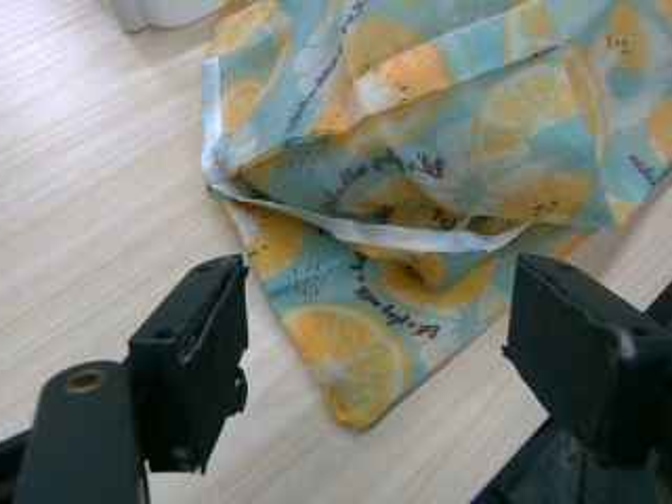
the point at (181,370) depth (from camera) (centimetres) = 6.8
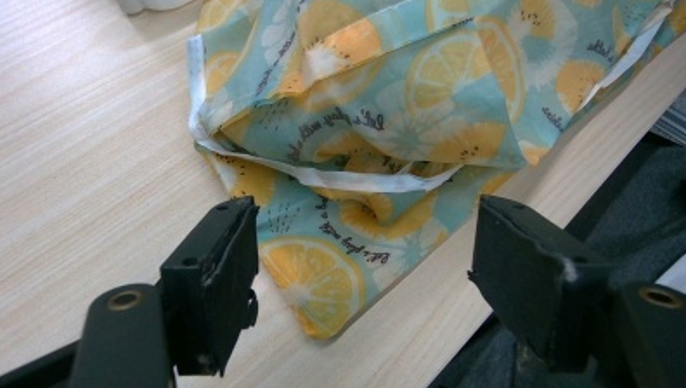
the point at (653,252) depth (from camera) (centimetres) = 22.7
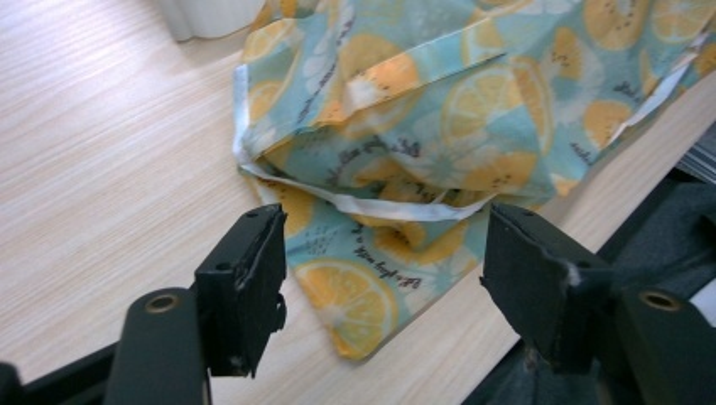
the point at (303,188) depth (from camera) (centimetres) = 16.9
